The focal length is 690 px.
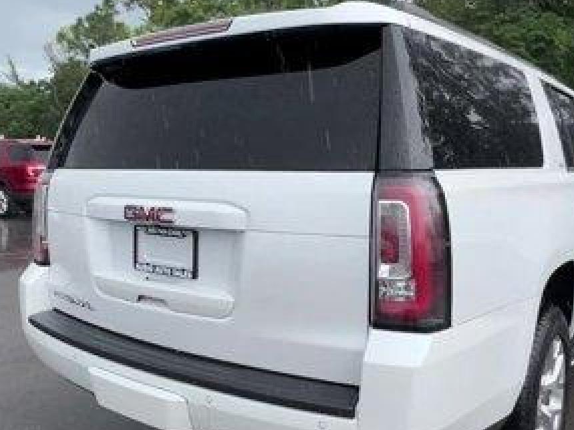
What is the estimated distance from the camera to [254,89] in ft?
8.36

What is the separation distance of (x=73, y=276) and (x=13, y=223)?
1192 centimetres

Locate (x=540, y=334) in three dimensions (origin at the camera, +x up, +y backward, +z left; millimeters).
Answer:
(-494, -2844, -1048)

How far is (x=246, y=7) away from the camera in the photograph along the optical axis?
1169 inches

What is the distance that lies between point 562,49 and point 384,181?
1970cm

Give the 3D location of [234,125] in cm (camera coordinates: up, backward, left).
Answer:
(33, -252, 19)

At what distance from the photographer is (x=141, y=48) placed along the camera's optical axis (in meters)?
2.87

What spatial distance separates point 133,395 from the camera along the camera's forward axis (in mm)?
2495

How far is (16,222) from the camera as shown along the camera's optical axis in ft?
46.8

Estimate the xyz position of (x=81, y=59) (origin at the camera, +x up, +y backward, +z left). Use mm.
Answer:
(10631, -47034, 14067)

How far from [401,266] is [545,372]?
4.26ft

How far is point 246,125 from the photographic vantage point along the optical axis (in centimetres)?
249

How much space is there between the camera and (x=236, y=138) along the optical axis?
2.50 meters

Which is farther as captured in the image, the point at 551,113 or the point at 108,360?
the point at 551,113

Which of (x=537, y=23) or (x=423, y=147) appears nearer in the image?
(x=423, y=147)

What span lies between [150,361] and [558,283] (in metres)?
1.91

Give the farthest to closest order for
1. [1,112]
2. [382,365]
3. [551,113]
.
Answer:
[1,112] → [551,113] → [382,365]

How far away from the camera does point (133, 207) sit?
2653mm

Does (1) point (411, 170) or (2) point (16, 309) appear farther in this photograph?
(2) point (16, 309)

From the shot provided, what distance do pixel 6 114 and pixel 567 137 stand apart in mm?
49591

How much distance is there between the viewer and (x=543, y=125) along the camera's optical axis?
3334 mm

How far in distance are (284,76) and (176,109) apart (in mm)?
511

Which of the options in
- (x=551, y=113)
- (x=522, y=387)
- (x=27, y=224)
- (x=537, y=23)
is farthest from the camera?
(x=537, y=23)
